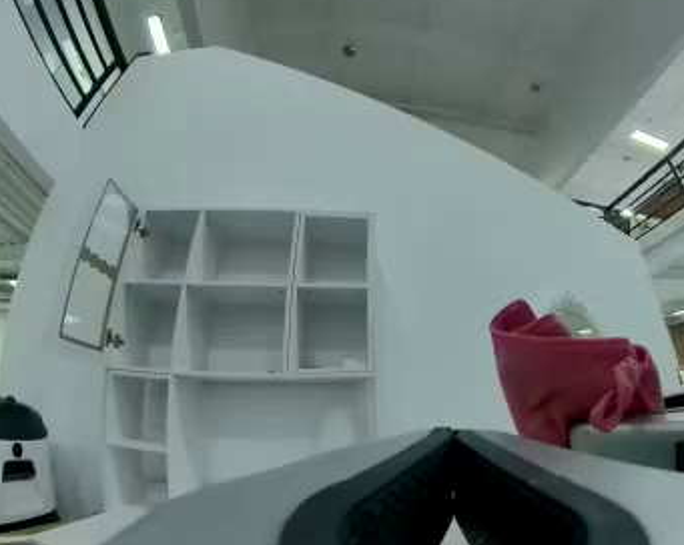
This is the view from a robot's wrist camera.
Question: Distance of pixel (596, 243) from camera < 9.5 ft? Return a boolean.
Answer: true

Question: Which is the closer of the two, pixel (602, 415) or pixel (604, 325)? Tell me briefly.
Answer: Measured from the camera, the closer of pixel (602, 415) and pixel (604, 325) is pixel (602, 415).

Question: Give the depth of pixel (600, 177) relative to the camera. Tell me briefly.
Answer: In this image, the depth of pixel (600, 177) is roughly 15.1 ft.

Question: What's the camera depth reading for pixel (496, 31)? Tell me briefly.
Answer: The distance between the lens and pixel (496, 31) is 10.3 ft.

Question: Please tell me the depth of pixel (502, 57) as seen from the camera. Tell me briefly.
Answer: Pixel (502, 57) is at a depth of 11.3 ft.

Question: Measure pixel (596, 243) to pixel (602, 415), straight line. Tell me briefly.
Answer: Going straight from pixel (596, 243) to pixel (602, 415) covers 6.5 ft.

